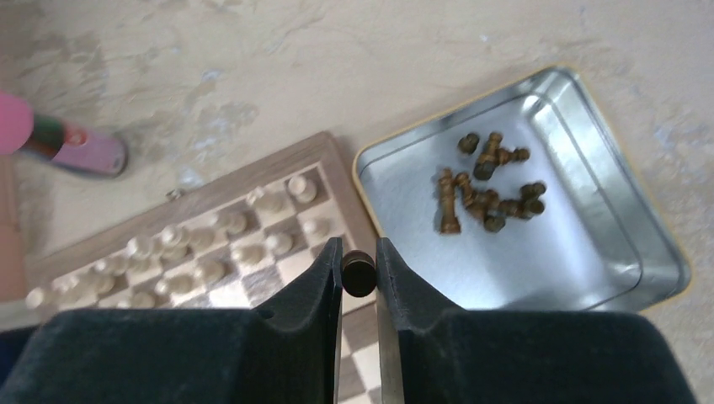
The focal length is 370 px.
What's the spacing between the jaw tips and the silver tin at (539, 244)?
About 20.8 centimeters straight-line.
